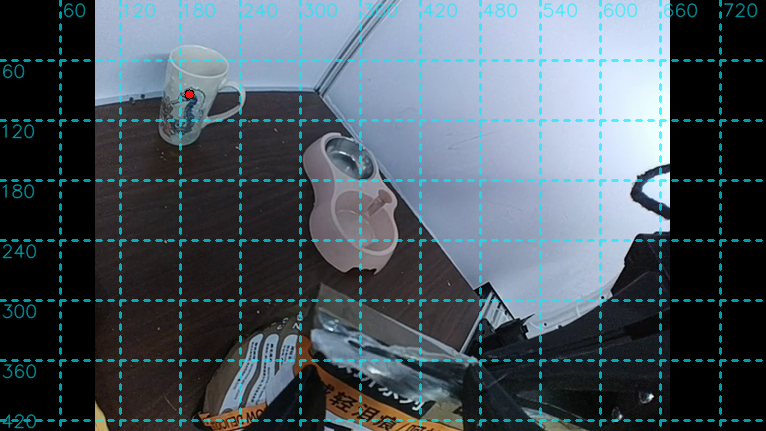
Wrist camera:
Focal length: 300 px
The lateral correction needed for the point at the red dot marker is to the left.
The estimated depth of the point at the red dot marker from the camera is 32 cm.
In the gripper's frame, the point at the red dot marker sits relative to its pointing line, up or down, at 11 cm up.
